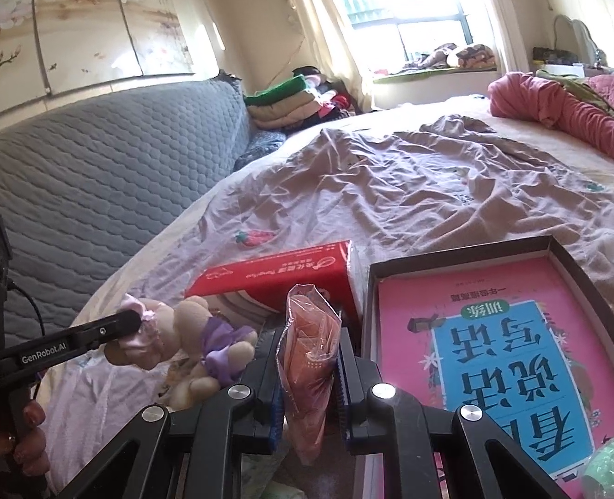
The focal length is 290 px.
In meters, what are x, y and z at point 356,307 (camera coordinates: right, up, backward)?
(0.042, -0.049, -0.237)

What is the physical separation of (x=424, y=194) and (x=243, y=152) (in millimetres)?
1261

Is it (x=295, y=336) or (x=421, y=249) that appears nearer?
(x=295, y=336)

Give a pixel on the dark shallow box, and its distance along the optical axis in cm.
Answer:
[504,285], 23.9 cm

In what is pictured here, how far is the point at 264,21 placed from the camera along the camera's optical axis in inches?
84.96

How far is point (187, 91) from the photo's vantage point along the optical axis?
1213 millimetres

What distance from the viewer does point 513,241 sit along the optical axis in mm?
251

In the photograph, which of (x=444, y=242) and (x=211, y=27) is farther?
(x=211, y=27)

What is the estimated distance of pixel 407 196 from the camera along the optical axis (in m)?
0.49

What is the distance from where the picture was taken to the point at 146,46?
3.630 ft

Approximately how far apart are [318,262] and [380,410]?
19.1 centimetres

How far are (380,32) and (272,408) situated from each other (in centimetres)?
378.9

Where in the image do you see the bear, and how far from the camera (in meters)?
(167, 335), 0.209 meters

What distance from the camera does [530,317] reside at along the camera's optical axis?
0.20 metres

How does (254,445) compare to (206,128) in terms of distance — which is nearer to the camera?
(254,445)

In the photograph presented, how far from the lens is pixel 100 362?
328mm

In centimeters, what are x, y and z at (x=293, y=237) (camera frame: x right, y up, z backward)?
(-2.3, 2.0, -48.2)

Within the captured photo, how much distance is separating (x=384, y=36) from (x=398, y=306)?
11.929ft

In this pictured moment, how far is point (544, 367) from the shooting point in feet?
0.50

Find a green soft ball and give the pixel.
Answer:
(610,469)
